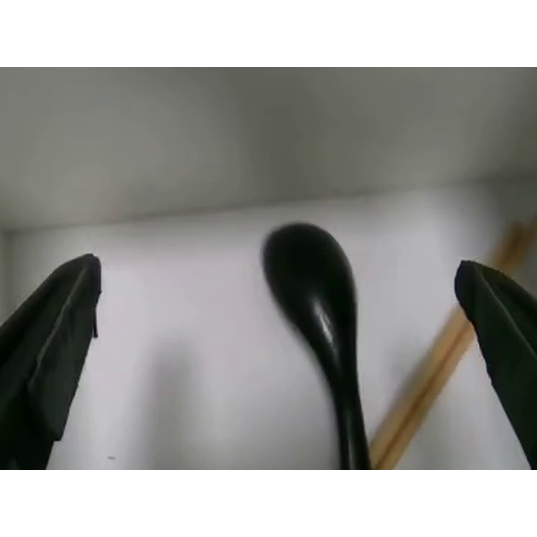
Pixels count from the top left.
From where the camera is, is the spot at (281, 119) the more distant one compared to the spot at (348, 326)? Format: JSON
{"estimate": false}

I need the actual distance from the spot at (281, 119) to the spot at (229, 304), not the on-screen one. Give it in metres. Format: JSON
{"estimate_m": 0.086}

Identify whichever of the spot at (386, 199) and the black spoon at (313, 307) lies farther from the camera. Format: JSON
{"estimate": "spot at (386, 199)"}

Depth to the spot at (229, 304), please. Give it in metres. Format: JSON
{"estimate_m": 0.212}

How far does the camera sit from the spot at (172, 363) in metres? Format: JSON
{"estimate_m": 0.203}

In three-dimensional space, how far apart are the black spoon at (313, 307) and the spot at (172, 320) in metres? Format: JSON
{"estimate_m": 0.063}

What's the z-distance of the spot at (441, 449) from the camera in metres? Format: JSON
{"estimate_m": 0.202}

